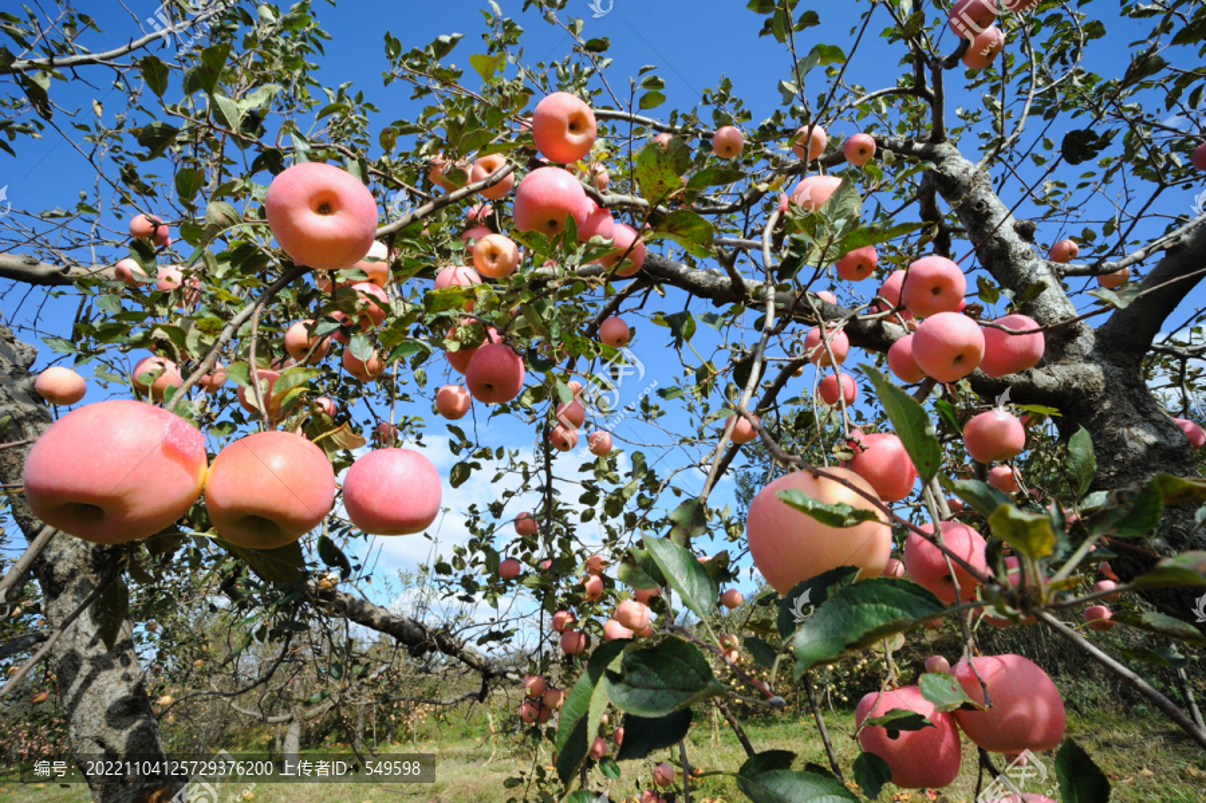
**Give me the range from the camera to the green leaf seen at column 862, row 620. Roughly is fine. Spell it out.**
thirty-three centimetres

